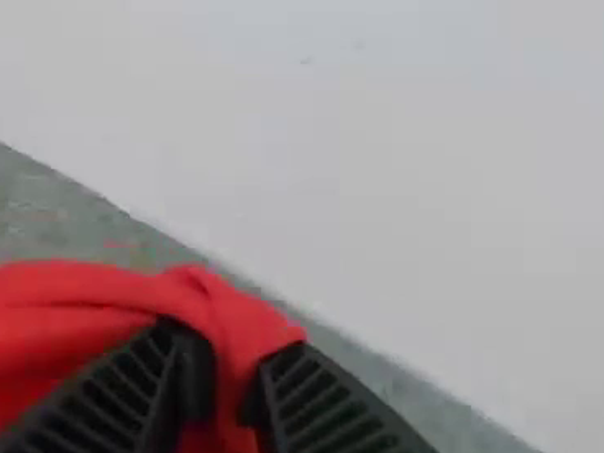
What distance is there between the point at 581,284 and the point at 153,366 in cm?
32.3

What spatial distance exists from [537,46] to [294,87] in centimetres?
10.5

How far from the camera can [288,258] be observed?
1.305 ft

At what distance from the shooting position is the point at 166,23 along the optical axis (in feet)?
1.038

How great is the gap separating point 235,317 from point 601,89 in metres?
0.248

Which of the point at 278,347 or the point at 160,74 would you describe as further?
the point at 160,74

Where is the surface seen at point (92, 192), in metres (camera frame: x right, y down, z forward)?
(-0.104, -0.017, 0.366)

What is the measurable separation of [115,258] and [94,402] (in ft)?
0.840

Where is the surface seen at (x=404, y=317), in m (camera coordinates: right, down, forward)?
(0.058, 0.051, 0.421)

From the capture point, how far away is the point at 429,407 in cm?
43.6

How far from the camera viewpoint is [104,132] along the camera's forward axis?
0.350 meters

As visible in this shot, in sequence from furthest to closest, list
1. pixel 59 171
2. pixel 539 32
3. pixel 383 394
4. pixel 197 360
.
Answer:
pixel 383 394
pixel 59 171
pixel 539 32
pixel 197 360

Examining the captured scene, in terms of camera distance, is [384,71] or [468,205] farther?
[468,205]

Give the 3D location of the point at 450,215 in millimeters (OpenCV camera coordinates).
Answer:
(74, -5, 372)

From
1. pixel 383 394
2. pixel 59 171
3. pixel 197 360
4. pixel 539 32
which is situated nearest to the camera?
pixel 197 360

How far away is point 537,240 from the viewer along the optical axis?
376 millimetres

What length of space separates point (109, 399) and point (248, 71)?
244mm

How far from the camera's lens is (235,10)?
311 mm

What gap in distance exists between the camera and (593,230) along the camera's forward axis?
1.210ft

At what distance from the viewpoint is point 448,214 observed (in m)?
0.372

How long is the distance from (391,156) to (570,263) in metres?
0.112

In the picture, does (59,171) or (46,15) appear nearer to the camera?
(46,15)

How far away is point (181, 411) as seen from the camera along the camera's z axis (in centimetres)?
12.1
